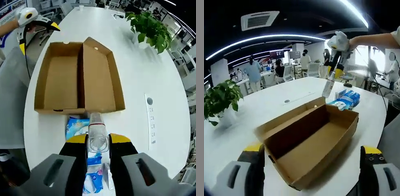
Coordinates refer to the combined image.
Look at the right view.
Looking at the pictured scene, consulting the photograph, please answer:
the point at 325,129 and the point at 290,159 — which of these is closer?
the point at 290,159

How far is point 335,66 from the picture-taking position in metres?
0.366

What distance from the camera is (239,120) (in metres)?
0.465

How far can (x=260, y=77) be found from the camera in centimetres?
265.7

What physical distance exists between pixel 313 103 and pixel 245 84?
3.165m

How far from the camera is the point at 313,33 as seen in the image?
387.5 cm

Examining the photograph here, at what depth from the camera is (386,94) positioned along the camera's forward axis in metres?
1.053

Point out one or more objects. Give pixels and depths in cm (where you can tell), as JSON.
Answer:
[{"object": "clear plastic bottle", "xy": [328, 86]}, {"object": "blue soft pack", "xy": [347, 99], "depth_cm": 46.8}, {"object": "potted plant", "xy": [221, 98]}, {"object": "white table", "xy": [239, 135]}]

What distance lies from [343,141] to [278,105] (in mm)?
486

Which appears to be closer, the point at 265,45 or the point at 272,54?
the point at 272,54

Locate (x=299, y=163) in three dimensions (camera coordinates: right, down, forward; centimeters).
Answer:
(-1.4, 20.1, 21.2)

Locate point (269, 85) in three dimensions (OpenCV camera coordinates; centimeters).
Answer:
(-119.3, -48.3, 297.8)

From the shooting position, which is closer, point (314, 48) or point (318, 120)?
point (318, 120)

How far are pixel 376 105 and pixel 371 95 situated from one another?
0.647 ft

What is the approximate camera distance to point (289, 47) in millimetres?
6021

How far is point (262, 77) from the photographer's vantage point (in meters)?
2.781

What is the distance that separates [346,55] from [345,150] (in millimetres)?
360

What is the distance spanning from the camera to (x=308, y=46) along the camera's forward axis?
18.647 feet
